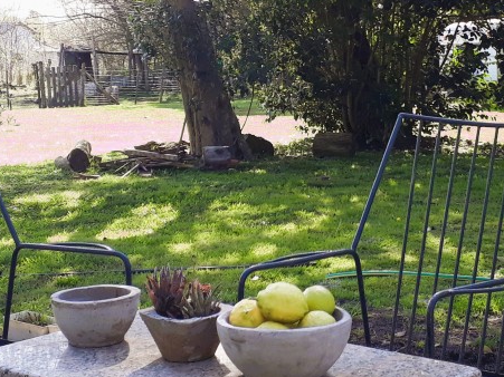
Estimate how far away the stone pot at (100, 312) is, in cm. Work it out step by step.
Endpoints: (50, 303), (139, 303)
True size ~ 18.5 cm
Apparent size = 139 - 50 = 89 px
Focal length ~ 980 px
Distance from the camera = focal length * true size / apparent size = 980 * 18.5 / 89 = 203.7 cm
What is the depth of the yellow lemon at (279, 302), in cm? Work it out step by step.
Endpoints: (257, 302), (307, 302)
True size ~ 9.0 cm
Apparent size = 307 - 257 = 50 px
Distance from the camera = focal length * true size / apparent size = 980 * 9.0 / 50 = 176.4 cm
